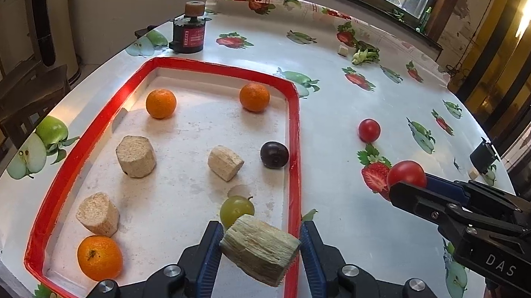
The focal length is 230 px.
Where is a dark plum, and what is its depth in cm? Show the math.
Pixel: (274, 154)
Edges: (260, 155), (289, 155)
Size in pixels = 289 - 260 = 29 px
Physical size ≈ 2.8 cm
Distance = focal length * physical size / size in pixels = 230 * 2.8 / 29 = 22.2 cm
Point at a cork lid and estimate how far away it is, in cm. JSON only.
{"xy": [195, 8], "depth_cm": 29.7}
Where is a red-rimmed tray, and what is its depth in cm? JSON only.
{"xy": [293, 154], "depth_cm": 22.5}
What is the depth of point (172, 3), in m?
1.137
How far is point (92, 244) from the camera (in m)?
0.120
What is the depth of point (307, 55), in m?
0.441
